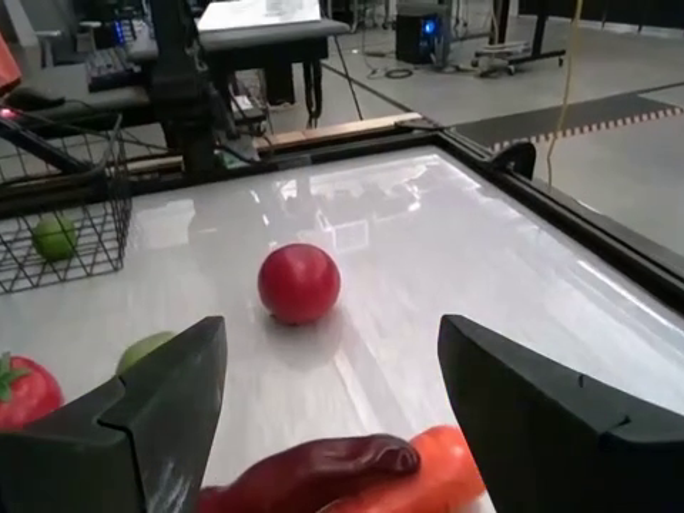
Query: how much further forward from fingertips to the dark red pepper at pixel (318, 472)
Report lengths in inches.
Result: 3.3 in
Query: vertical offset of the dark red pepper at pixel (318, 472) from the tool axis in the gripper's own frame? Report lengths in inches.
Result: 4.9 in down
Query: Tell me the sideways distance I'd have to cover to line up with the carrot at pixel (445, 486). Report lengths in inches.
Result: 2.7 in to the right
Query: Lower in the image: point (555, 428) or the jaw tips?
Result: point (555, 428)
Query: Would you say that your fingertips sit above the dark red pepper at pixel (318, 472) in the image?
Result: yes
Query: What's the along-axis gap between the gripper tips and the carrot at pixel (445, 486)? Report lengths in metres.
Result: 0.087 m
